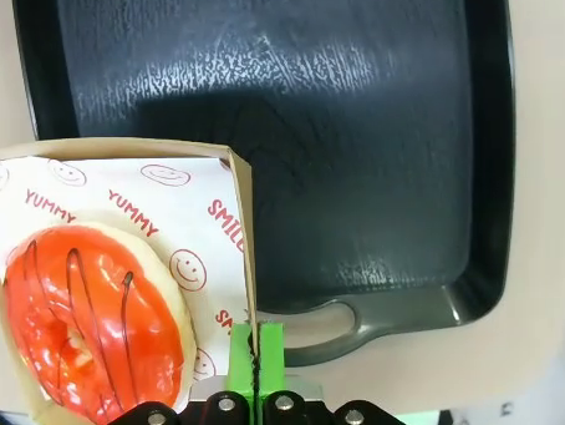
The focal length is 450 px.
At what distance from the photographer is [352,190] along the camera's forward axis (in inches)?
11.09

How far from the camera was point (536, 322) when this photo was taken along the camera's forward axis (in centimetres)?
31.8

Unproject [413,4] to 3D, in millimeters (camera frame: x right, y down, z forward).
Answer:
(80, -123, 242)

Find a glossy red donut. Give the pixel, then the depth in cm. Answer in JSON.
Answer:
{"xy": [95, 323], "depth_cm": 14.0}

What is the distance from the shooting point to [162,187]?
0.145 metres

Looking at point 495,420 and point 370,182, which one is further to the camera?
point 495,420

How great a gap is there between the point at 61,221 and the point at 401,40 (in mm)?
209

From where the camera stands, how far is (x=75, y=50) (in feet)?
0.825

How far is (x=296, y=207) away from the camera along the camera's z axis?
0.938ft

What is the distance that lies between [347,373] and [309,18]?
0.843 ft

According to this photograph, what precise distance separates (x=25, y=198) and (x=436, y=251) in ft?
0.822

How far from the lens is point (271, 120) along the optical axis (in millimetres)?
267

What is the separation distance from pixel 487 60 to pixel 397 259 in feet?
0.467

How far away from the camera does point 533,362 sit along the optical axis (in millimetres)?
333

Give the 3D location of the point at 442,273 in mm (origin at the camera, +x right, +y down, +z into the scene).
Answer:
(113, 42, 302)

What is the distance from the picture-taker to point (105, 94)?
261mm

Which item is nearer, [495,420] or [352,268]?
[352,268]

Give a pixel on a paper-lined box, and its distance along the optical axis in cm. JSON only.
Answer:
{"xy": [243, 219], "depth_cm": 14.6}
